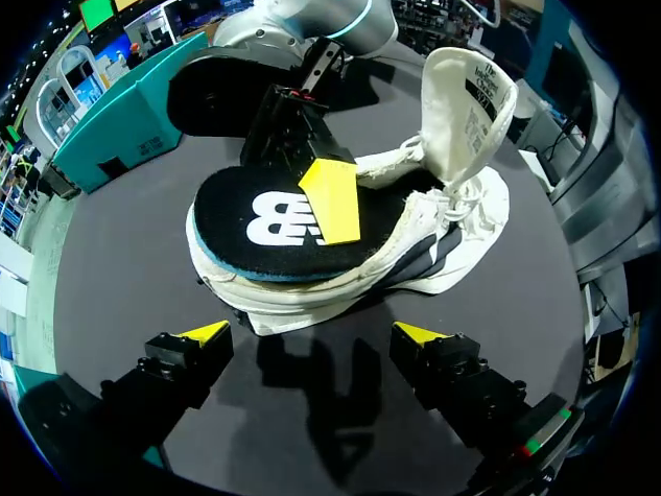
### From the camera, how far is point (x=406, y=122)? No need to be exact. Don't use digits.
Twenty-eight centimetres.

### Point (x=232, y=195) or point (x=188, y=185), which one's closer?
Point (x=232, y=195).

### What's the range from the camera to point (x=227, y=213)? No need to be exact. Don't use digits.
Eight centimetres.

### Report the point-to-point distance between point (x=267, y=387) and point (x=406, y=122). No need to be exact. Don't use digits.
Thirty-seven centimetres.

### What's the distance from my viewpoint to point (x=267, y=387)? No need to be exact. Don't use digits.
Fifteen centimetres.

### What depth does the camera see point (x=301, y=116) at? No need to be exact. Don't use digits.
Eleven centimetres.

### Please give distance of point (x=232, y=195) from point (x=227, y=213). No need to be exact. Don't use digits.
One centimetre.

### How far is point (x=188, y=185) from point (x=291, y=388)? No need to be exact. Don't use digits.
Twenty-six centimetres.

